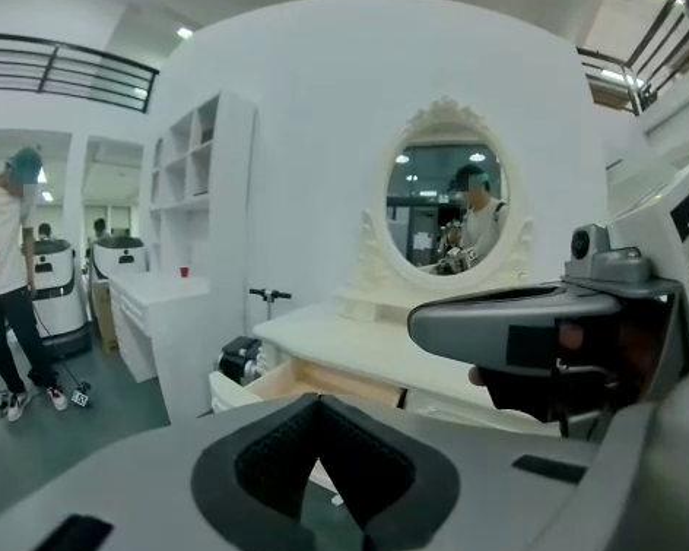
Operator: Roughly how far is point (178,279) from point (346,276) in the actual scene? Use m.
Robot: 1.14 meters
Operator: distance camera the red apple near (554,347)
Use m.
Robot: I can't answer that: there isn't a red apple in the photo.
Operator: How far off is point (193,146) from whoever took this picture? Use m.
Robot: 1.03 meters
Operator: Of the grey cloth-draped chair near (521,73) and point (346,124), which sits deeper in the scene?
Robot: This image doesn't seem to have a grey cloth-draped chair in it.
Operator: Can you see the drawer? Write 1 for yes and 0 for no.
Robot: 1
